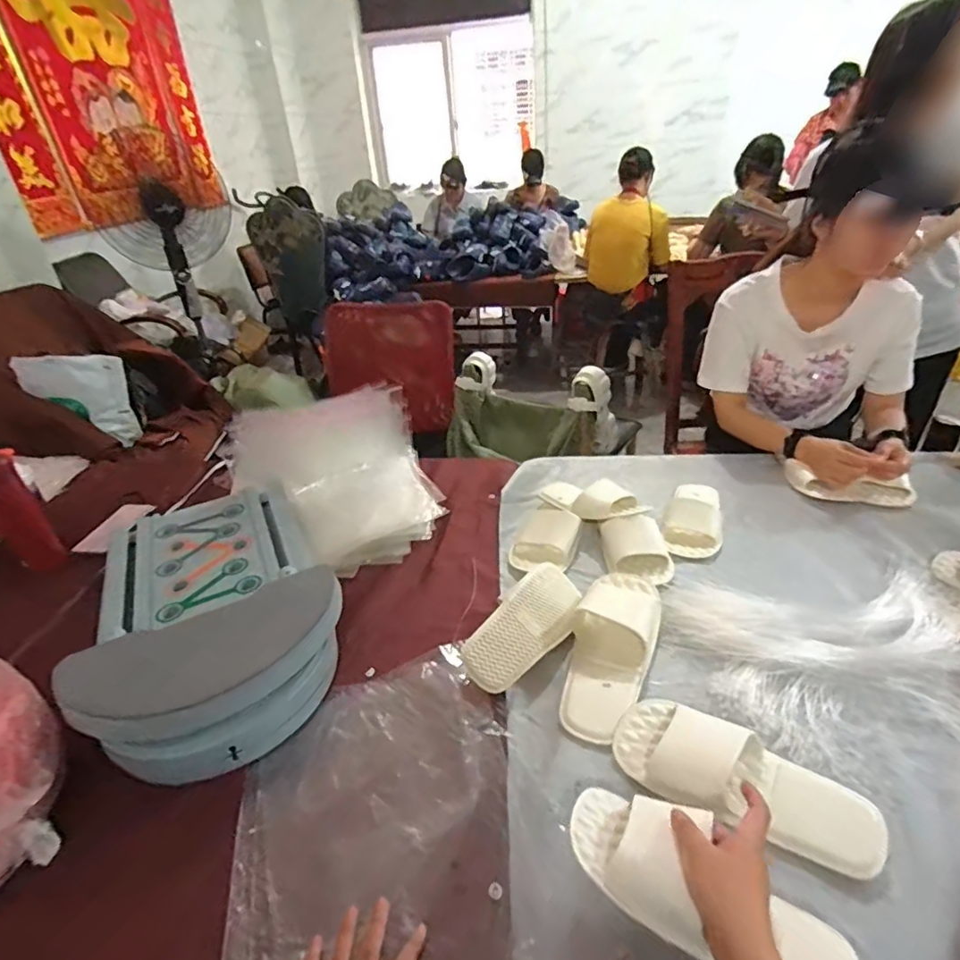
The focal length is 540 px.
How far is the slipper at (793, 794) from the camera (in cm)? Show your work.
Opposite edges: (617, 726), (889, 843)
Physical size across the line of sight ≈ 30.6 cm
Apparent size = √((889 - 617)² + (843 - 726)²) = 296 px
Distance from the camera = focal length · physical size / apparent size = 540 · 30.6 / 296 = 55.8 cm
